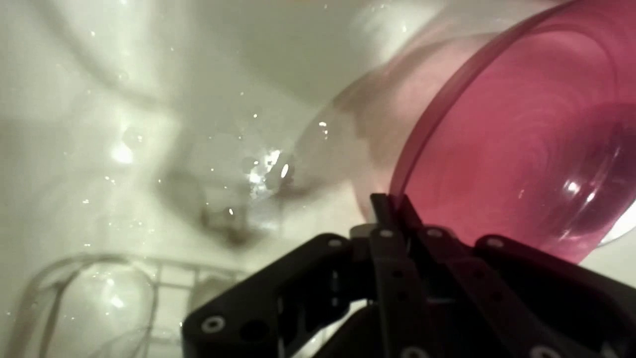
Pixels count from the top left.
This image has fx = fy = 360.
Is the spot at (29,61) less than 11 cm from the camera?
nope
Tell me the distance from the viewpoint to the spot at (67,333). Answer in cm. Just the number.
22
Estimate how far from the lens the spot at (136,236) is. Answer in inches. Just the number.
9
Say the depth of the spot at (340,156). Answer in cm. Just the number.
22
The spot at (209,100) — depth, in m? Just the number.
0.20
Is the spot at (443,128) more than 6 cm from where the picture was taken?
yep
